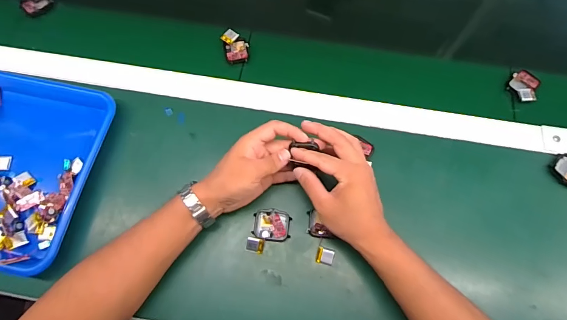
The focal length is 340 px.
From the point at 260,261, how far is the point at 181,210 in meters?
0.12

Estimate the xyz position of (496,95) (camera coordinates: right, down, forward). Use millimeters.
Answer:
(319, -97, 509)

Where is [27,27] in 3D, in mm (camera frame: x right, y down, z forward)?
(-403, -208, 537)

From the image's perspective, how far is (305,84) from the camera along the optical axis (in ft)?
2.13

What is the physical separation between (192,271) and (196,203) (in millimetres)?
88

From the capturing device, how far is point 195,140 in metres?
0.49

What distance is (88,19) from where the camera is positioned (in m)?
0.58

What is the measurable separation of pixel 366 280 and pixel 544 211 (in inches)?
9.73

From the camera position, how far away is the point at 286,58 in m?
0.63

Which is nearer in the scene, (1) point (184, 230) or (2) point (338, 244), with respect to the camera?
(1) point (184, 230)

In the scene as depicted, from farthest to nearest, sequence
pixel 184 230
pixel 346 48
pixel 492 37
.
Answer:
pixel 492 37, pixel 346 48, pixel 184 230

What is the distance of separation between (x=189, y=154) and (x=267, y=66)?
9.71 inches

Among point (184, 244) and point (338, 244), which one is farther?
point (338, 244)

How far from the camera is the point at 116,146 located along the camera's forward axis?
46.4cm

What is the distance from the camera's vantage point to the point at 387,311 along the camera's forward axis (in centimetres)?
40.7

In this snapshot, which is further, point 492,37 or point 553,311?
point 492,37

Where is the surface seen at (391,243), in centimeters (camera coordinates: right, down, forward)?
(11.7, 9.0, 36.7)

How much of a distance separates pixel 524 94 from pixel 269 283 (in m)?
0.44

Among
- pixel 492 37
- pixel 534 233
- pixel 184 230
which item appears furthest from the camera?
pixel 492 37

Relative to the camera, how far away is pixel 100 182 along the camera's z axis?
1.458 ft

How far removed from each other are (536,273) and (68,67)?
78.6 cm

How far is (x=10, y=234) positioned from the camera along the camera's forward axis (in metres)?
0.42

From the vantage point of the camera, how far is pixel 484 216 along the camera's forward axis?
445 mm
